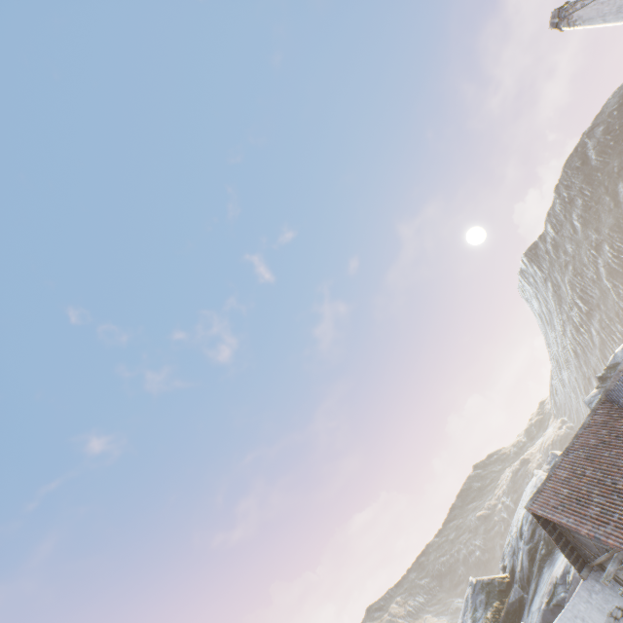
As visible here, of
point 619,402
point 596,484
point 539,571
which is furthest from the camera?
point 539,571

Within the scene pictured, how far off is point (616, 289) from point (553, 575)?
275 ft

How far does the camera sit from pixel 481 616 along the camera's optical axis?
25688 mm

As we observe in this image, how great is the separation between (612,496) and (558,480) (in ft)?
7.58

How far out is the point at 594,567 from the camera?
15156 mm

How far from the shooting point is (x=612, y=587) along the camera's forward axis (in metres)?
14.6

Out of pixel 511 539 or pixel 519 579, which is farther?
pixel 511 539

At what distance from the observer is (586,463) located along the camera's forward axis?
14750 mm

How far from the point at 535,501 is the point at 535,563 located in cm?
1724

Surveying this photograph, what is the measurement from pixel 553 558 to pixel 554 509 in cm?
1648

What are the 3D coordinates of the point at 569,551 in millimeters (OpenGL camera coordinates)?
(12400, -11513, -14945)

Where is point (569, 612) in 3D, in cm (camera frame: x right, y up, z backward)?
(1215, -1416, -1464)

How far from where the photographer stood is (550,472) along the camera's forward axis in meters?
15.6

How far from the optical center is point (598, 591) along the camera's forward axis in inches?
578

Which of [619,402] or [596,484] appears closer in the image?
[596,484]

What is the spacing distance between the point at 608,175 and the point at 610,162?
3285 mm

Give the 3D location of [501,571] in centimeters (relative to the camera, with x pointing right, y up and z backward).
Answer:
(1933, -2645, -3164)

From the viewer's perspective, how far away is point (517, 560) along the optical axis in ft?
92.5

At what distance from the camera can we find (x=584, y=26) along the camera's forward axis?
10.3 meters

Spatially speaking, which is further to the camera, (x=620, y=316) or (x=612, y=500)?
(x=620, y=316)

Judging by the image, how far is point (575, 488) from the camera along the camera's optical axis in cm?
1418

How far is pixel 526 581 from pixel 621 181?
93708 mm

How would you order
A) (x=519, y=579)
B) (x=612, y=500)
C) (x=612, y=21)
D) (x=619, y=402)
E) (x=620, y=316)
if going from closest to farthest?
(x=612, y=21) < (x=612, y=500) < (x=619, y=402) < (x=519, y=579) < (x=620, y=316)
